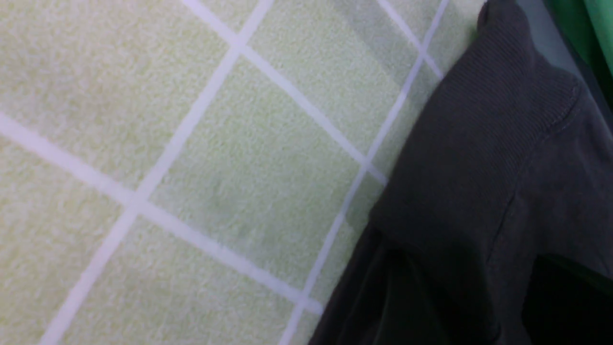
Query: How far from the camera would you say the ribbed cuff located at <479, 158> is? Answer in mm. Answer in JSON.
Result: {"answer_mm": 132}
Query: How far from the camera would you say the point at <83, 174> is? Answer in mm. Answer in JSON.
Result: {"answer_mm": 74}
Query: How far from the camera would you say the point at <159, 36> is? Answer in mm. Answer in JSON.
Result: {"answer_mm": 83}
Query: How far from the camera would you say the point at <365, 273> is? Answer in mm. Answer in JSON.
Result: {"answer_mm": 111}
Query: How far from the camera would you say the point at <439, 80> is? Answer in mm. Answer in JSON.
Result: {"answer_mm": 134}
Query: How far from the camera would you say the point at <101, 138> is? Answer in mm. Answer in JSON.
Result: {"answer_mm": 76}
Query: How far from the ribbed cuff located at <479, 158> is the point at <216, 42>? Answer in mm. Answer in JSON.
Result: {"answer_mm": 85}
